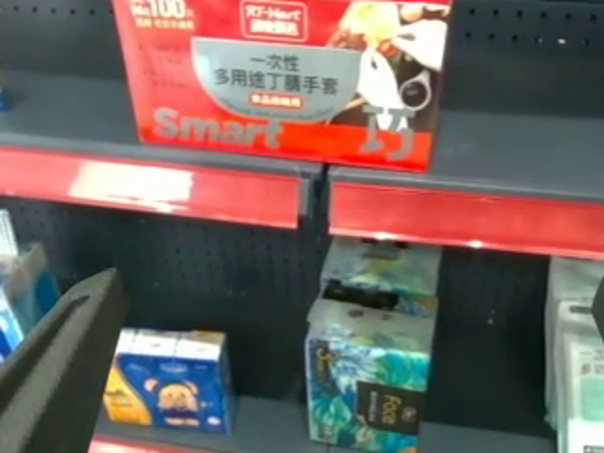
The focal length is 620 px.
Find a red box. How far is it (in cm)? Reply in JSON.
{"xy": [287, 62], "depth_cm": 43.7}
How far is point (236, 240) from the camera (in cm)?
88.2
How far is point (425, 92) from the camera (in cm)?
43.4
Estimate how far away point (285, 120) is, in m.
0.47
